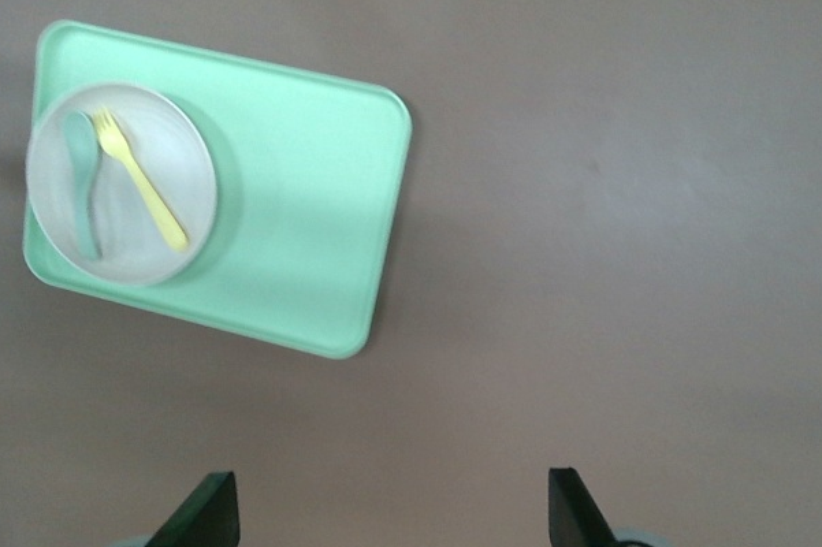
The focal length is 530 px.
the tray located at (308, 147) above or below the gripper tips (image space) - above
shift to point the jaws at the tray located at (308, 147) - left: 4.0 inches, up: 6.0 inches
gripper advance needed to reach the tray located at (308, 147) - 14.5 inches
